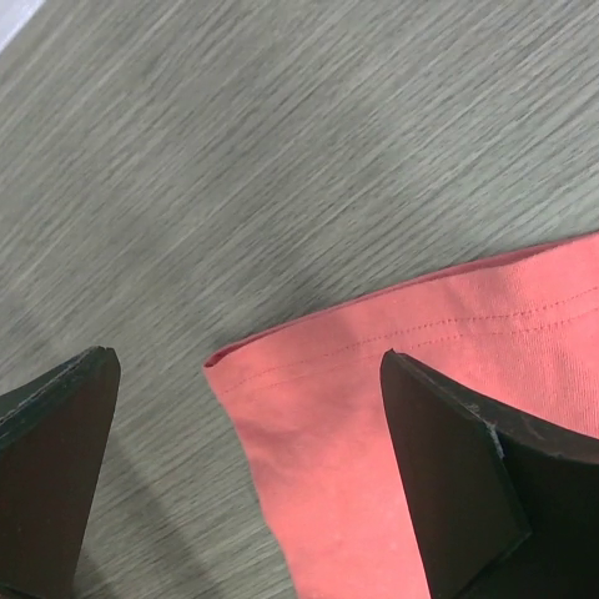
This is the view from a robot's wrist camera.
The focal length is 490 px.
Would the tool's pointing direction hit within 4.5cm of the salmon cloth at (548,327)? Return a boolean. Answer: false
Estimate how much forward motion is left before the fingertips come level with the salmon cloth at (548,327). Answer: around 1.3cm
